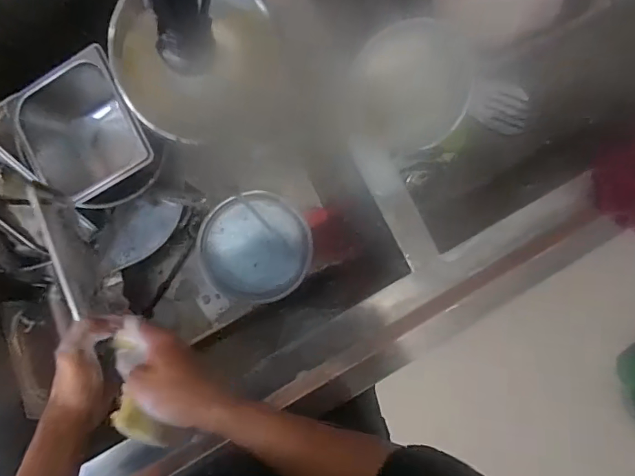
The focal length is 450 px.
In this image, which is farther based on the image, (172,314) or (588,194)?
(172,314)

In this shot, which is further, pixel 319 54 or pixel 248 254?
pixel 319 54

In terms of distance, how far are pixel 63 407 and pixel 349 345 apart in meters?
0.277

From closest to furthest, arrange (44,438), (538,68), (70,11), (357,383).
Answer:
1. (44,438)
2. (357,383)
3. (70,11)
4. (538,68)

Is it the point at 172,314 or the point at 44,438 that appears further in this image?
the point at 172,314

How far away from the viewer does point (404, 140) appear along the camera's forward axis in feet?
2.299

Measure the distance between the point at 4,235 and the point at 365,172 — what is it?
1.829 feet

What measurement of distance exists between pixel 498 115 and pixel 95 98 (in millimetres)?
690

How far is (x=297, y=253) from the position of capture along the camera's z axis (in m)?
0.770

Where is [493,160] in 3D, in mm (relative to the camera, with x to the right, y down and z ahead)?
(330, -147, 851)

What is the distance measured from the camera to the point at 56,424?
0.386 metres

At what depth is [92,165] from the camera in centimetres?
72.6

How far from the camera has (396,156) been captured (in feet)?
2.321

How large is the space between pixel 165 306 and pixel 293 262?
9.20 inches

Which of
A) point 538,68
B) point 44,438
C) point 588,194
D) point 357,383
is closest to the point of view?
point 44,438

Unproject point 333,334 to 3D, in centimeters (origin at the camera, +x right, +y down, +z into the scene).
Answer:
(1.8, 10.7, 50.1)

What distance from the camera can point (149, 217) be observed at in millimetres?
704

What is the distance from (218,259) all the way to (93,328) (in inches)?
14.51

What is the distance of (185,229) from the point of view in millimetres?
782

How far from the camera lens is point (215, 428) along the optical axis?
390 millimetres

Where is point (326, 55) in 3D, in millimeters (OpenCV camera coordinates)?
(19, -388, 964)

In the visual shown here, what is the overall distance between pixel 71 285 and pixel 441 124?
0.550 meters

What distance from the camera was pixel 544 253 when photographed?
1.742 feet
